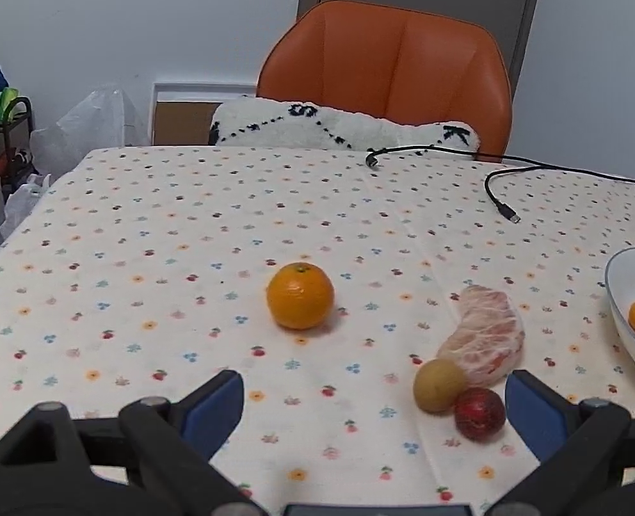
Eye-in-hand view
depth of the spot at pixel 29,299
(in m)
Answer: ~0.270 m
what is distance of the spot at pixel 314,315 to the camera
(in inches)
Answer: ~10.5 in
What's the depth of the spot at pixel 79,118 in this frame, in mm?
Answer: ~1353 mm
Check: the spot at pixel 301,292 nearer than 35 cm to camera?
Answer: yes
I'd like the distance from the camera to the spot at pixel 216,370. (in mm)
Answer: ~244 mm
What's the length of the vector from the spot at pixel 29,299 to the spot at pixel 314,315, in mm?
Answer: ~188 mm
